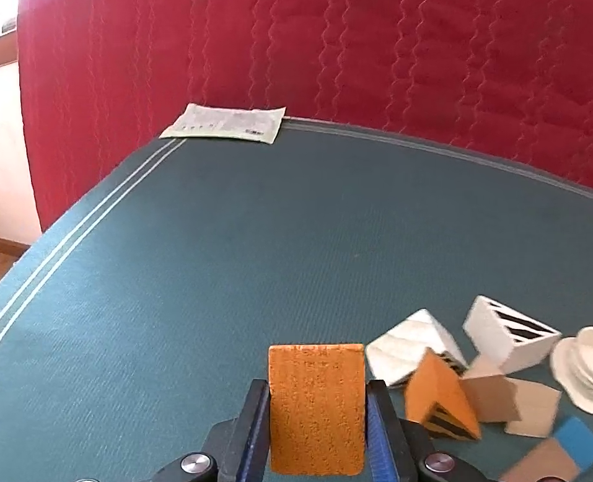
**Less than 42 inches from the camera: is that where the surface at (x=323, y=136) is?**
yep

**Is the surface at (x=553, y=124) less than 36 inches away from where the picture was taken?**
yep

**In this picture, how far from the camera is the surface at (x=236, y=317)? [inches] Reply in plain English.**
8.8 inches, roughly.

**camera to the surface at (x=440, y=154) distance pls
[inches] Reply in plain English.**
Estimated at 18.1 inches.

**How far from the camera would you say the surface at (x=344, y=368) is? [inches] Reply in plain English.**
The surface at (x=344, y=368) sits about 4.2 inches away.

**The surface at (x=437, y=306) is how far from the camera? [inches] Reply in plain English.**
Close to 9.5 inches.

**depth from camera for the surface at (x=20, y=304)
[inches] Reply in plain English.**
Depth: 8.5 inches.

